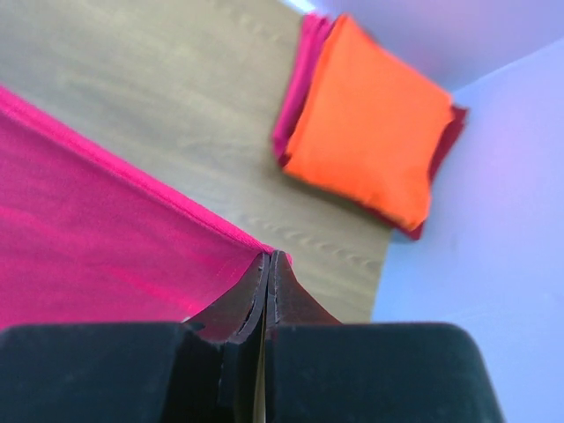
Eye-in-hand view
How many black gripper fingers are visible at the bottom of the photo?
Two
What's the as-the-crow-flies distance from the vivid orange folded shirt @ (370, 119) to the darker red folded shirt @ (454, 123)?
~142 millimeters
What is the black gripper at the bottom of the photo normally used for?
It is normally used for grasping and holding objects.
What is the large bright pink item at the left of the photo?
A piece of cloth
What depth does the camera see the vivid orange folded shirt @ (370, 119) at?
~435 millimeters
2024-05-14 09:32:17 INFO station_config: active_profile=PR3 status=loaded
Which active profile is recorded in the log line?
PR3
